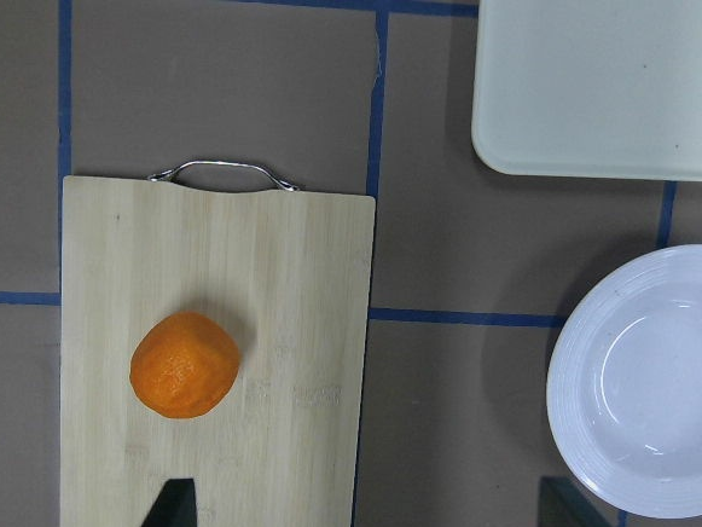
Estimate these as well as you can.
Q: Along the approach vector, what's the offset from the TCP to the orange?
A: 225 millimetres
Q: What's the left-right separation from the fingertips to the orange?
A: 105 millimetres left
